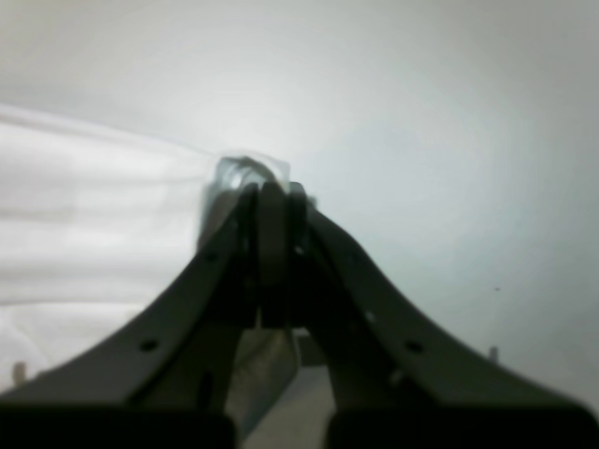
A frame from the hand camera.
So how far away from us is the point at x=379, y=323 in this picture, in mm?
62

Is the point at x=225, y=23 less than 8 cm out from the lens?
no

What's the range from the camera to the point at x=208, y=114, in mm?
152

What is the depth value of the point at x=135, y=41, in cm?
15.3

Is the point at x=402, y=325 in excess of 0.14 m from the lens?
no

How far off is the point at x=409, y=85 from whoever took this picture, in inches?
6.0

